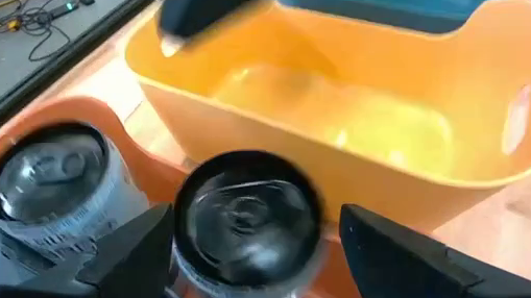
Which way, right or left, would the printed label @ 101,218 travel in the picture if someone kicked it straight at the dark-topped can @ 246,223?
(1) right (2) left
1
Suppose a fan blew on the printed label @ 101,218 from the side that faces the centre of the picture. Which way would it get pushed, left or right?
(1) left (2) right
1
